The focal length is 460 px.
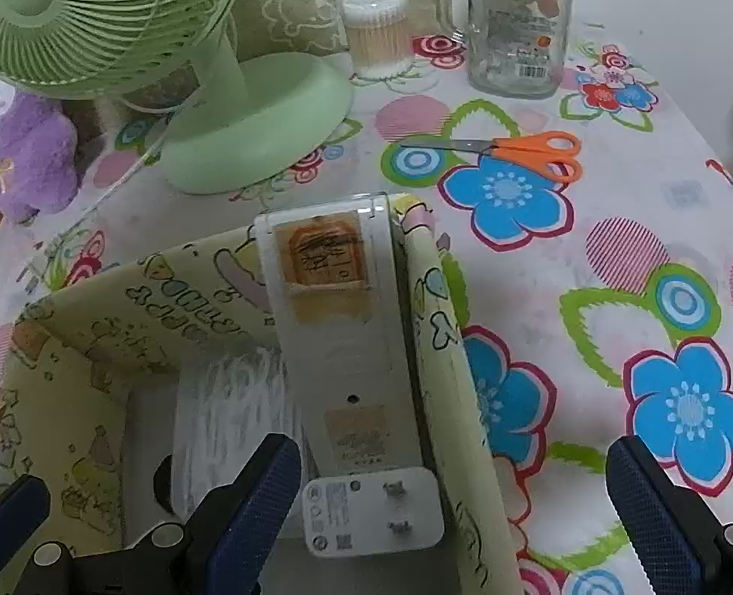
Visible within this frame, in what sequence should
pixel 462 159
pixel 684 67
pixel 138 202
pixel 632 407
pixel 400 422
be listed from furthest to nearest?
1. pixel 684 67
2. pixel 138 202
3. pixel 462 159
4. pixel 632 407
5. pixel 400 422

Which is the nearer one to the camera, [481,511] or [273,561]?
[481,511]

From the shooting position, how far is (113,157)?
40.4 cm

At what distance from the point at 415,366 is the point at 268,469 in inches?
3.04

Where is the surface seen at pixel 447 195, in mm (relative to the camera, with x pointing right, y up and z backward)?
(50, 64, -282)

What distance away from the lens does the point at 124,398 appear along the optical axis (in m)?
0.23

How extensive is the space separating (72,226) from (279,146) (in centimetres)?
21.7

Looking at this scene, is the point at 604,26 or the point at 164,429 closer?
the point at 164,429

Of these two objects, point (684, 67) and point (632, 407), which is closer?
point (632, 407)

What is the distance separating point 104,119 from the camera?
1.407ft

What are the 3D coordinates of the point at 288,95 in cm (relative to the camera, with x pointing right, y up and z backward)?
(-6.8, 16.1, -34.3)

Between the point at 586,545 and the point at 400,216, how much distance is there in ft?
0.53

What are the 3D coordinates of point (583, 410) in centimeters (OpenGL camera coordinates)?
(10.2, -5.5, -19.8)

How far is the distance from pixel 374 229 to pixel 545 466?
134 mm

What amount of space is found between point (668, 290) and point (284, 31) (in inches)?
15.84

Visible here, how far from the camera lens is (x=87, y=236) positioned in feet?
1.14

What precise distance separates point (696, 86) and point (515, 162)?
0.42m

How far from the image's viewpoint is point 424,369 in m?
0.14

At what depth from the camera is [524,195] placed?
27.2 cm

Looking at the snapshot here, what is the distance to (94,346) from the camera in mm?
201

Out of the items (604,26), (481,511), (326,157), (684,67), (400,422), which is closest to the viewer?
(481,511)

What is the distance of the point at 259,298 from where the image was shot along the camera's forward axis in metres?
0.19

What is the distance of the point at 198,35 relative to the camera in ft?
0.71
